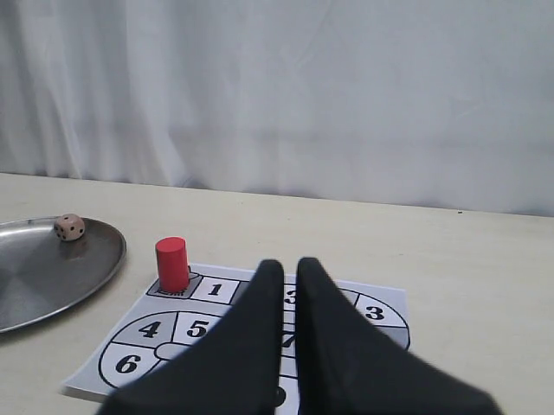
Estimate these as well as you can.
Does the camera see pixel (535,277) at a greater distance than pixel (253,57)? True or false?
false
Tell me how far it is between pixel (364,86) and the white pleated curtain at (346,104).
around 1.5 inches
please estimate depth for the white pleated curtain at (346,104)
around 25.9 inches
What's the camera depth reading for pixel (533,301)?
around 18.9 inches
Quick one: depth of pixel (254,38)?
around 25.4 inches
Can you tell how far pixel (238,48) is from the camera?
around 25.8 inches
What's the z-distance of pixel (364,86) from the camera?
around 25.3 inches
